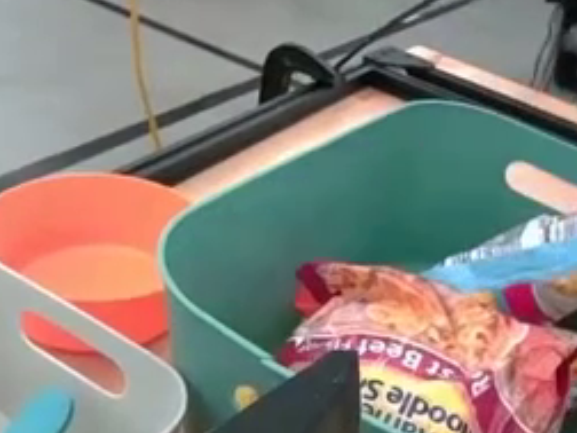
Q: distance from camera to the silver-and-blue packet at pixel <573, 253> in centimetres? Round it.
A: 34 cm.
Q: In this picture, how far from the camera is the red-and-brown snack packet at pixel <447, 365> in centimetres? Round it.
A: 28 cm.
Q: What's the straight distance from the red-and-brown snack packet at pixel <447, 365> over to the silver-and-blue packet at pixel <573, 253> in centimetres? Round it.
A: 10 cm.
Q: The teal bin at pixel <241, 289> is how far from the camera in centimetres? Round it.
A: 36 cm.
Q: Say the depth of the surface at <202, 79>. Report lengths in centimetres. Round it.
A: 283 cm.
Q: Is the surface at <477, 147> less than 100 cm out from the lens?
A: Yes.
